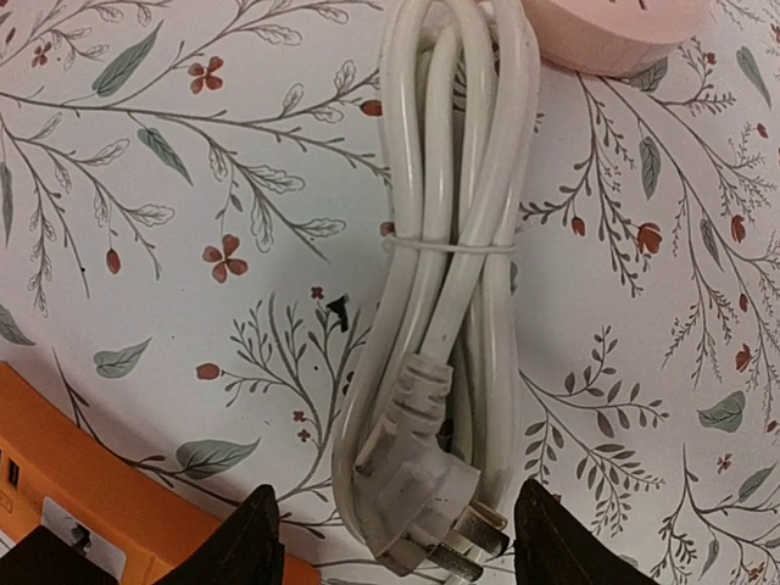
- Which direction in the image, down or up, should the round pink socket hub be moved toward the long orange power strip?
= down
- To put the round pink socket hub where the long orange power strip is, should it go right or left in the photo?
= left
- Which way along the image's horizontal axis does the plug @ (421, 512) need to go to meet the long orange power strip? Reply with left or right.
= left
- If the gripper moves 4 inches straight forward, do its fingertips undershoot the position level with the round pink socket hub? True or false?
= false
